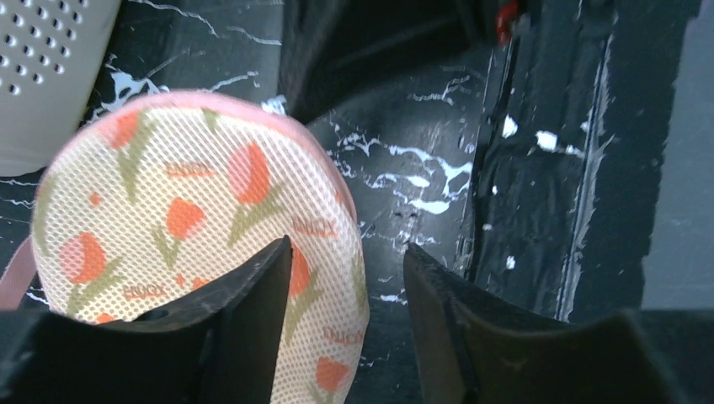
Swiping the pink strap at x=21, y=269 away from the gripper: right or left, from the camera's view? Format: JSON

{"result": "left"}

If the gripper and the pink strap at x=21, y=269 were listed in the camera's left-to-right order, would the pink strap at x=21, y=269 come last? Format: JSON

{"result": "no"}

